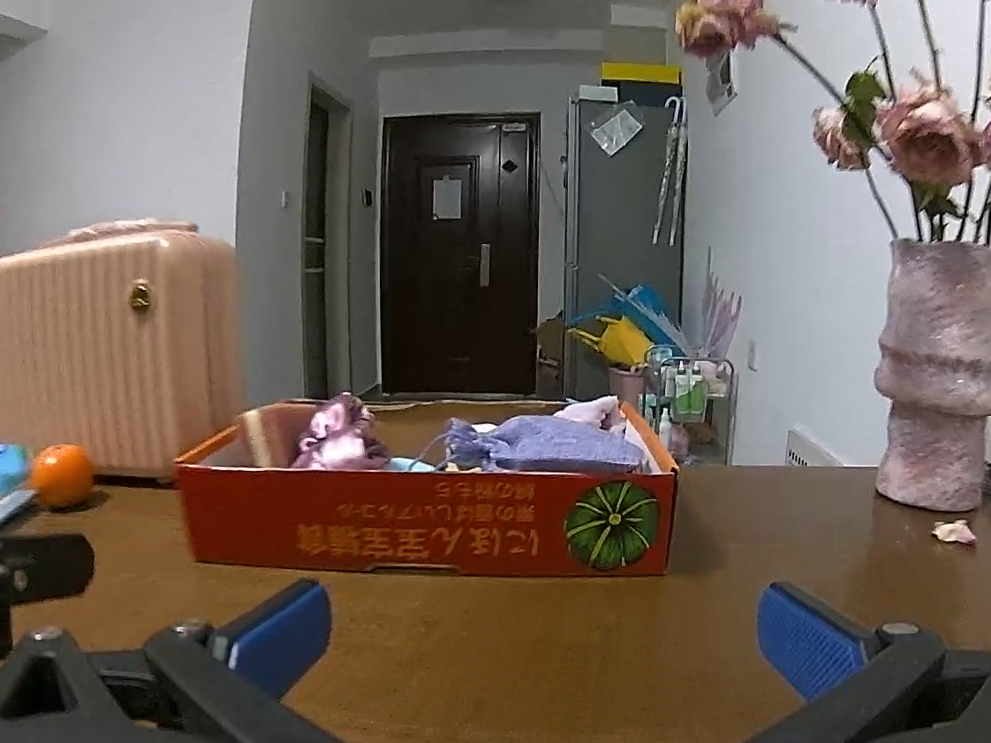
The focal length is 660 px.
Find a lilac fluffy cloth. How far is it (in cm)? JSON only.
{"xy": [527, 442], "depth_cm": 42.6}
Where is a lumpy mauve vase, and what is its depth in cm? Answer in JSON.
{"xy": [944, 346], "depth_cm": 48.7}
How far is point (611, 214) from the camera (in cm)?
299.6
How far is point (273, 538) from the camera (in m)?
0.402
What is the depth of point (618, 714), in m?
0.279
